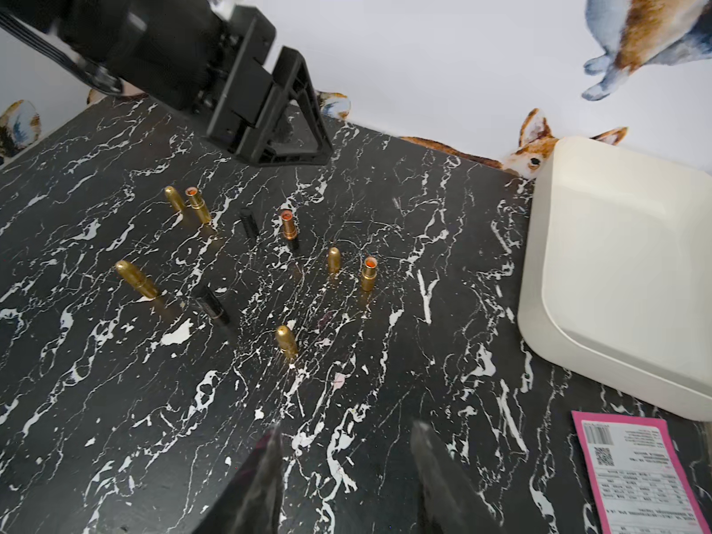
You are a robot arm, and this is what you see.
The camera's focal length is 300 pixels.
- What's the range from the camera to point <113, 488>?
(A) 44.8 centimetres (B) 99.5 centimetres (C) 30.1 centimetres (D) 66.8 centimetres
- C
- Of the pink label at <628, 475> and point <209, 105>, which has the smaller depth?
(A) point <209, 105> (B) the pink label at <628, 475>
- A
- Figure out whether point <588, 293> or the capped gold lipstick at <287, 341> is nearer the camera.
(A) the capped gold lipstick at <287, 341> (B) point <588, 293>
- A
